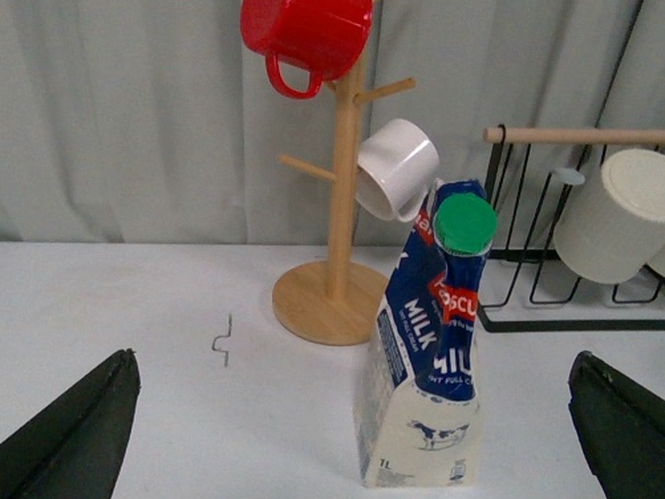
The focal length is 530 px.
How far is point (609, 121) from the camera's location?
54.4 centimetres

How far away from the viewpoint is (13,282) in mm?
537

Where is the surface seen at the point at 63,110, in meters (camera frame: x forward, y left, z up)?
(0.503, 0.266, 0.137)

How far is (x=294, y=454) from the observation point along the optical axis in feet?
1.262

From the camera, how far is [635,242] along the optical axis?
0.442 m

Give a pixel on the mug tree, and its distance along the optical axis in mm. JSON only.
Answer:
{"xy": [341, 209], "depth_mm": 466}

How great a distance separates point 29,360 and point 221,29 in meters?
0.339

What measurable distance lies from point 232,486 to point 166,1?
39.4 cm

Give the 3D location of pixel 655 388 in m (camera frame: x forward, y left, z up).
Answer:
(0.469, -0.274, -0.118)

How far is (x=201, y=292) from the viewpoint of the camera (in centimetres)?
54.1

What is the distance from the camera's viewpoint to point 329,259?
0.499 metres

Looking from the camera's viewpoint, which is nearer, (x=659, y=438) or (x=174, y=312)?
(x=659, y=438)

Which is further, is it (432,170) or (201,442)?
(432,170)

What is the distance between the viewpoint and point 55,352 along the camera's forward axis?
456mm

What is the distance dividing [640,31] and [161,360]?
0.521 metres

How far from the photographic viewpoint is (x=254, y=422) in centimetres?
40.6

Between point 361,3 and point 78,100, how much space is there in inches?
11.83

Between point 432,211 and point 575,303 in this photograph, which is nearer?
point 432,211
